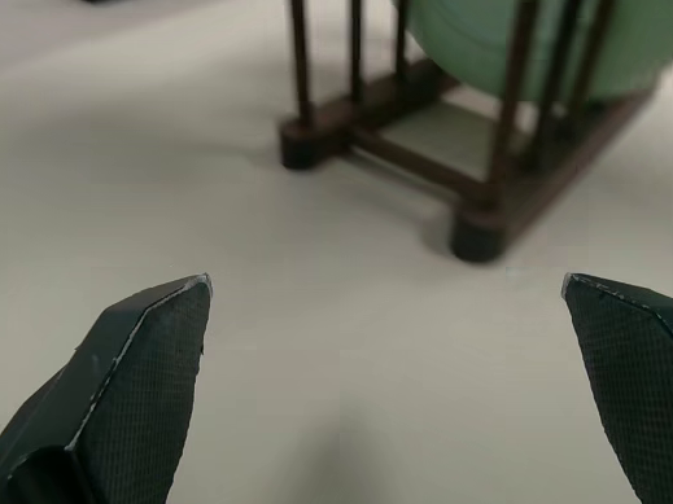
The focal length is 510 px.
distance camera the spot at pixel <669, 478>
approximately 7.0 centimeters
distance camera the spot at pixel <302, 459>
approximately 13.4 centimeters
distance camera the spot at pixel <466, 294>
approximately 18.6 centimeters
distance camera the spot at pixel <576, 9>
approximately 17.5 centimeters
distance camera the spot at pixel <337, 187>
approximately 24.1 centimeters
distance camera the spot at pixel <362, 477>
approximately 13.3 centimeters
